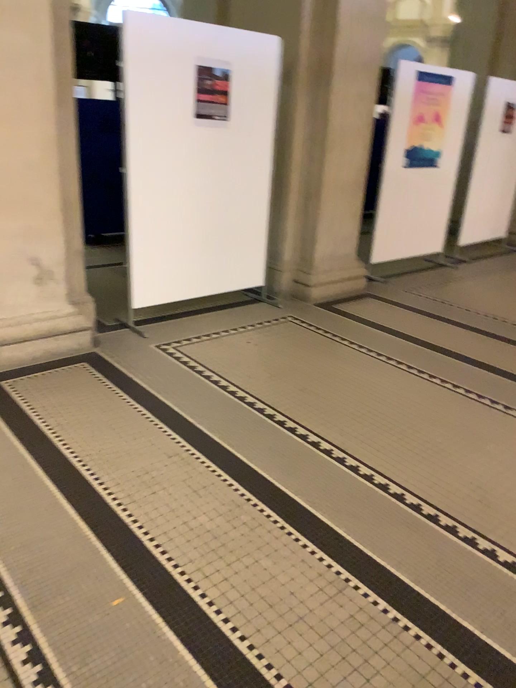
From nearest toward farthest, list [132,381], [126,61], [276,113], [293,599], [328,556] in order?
[293,599]
[328,556]
[132,381]
[126,61]
[276,113]

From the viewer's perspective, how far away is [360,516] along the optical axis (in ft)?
7.25

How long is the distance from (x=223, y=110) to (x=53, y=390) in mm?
2168

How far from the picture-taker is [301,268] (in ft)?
15.8

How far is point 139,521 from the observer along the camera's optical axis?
210 centimetres

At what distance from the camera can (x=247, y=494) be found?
2.31 m

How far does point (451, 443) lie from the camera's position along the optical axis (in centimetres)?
278

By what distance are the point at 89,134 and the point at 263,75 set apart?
141cm

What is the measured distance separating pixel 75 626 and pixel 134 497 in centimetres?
60

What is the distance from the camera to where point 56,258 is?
131 inches

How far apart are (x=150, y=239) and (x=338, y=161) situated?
1.69 metres

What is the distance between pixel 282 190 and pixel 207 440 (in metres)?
2.61

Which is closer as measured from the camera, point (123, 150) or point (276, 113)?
point (123, 150)

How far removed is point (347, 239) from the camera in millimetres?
4863

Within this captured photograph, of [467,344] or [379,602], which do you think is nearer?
[379,602]

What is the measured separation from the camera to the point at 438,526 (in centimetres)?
220

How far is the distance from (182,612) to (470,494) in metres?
1.33

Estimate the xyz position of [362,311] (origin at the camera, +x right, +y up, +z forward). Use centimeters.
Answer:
(85, 20, 458)

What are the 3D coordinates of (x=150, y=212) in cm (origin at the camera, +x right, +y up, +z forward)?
(-72, 84, 385)

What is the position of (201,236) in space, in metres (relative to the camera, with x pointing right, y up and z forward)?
(-0.40, 0.73, 4.15)

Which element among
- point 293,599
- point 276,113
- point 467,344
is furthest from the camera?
point 276,113

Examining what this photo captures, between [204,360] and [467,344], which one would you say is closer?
[204,360]

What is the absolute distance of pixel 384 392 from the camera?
3252 millimetres
